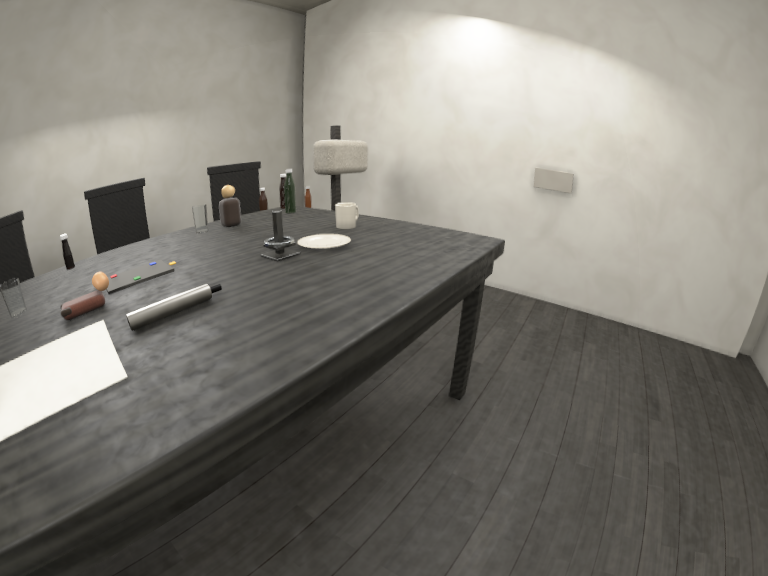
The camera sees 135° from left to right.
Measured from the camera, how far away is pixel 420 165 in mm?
2744

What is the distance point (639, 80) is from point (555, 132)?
810mm

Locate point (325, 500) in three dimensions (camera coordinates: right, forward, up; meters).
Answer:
(-0.202, 0.948, -0.735)

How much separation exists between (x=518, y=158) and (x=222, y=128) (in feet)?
9.323

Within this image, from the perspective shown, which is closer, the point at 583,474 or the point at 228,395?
the point at 228,395

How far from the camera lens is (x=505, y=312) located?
227.7 centimetres

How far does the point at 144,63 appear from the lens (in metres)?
1.872

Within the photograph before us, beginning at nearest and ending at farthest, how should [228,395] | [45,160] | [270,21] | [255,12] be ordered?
[228,395] < [45,160] < [255,12] < [270,21]

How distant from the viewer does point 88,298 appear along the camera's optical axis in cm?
56.5

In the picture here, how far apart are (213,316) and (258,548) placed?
30.68 inches

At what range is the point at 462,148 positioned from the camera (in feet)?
8.086

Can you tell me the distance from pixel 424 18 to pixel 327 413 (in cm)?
311.5

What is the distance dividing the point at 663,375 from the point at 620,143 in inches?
62.68

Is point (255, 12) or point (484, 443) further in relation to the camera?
point (255, 12)

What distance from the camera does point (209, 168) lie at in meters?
1.964

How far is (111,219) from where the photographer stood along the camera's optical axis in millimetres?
1602

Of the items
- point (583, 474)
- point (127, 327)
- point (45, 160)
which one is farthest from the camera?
point (45, 160)

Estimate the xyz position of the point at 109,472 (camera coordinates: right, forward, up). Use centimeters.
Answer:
(-31.6, 23.6, -21.2)

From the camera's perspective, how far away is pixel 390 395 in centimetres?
148.2

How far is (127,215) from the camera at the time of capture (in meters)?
1.694

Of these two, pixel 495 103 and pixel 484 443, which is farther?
pixel 495 103

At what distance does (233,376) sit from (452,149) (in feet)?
8.464

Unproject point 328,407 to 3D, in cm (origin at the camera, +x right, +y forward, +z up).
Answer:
(-9.9, 55.0, -21.4)
